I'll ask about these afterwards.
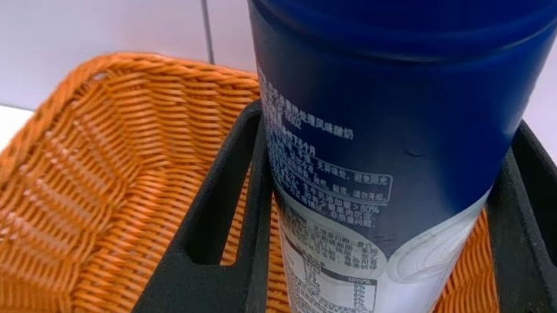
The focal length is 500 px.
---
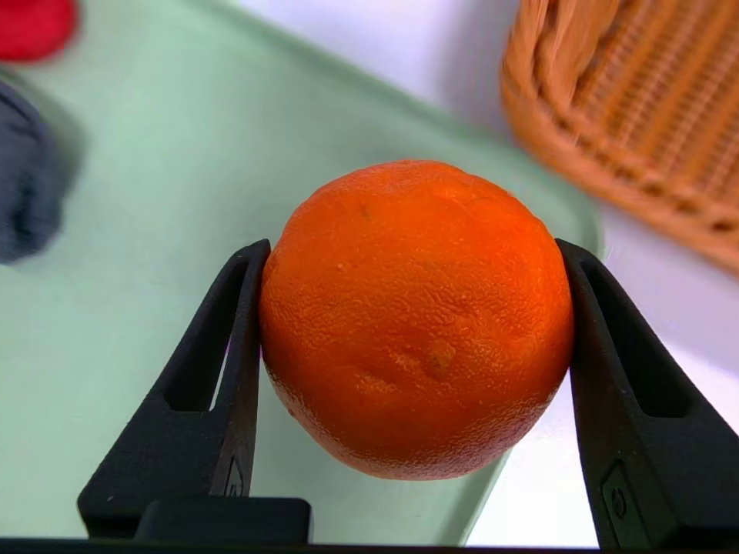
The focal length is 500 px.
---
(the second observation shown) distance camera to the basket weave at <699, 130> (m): 0.230
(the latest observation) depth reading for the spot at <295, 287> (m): 0.096
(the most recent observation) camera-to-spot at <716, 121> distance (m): 0.231
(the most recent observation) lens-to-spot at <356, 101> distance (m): 0.232
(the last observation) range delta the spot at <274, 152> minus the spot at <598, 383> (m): 0.137
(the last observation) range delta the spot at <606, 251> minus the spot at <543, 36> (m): 0.080
